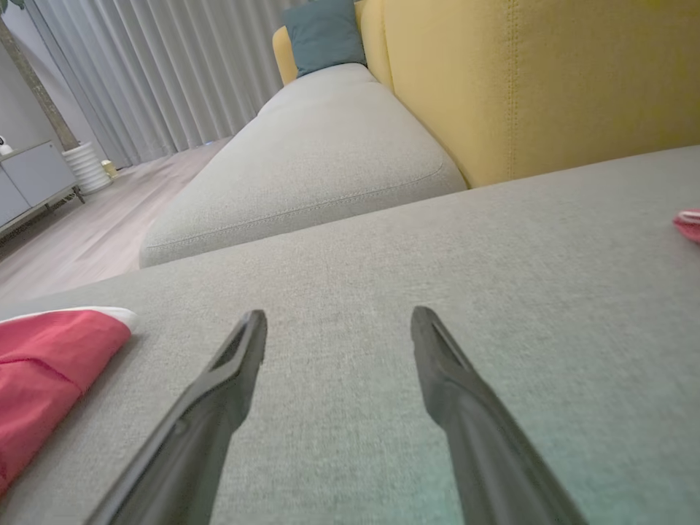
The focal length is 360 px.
camera proximity pixel 441,346 vs pixel 332,367: Pixel 441,346
greater camera distance (pixel 37,52, pixel 460,328): Pixel 37,52
range to pixel 403,79: 42.8 in
pixel 165,95 z-depth: 131.3 in
pixel 679,154 distance from viewpoint: 13.2 in
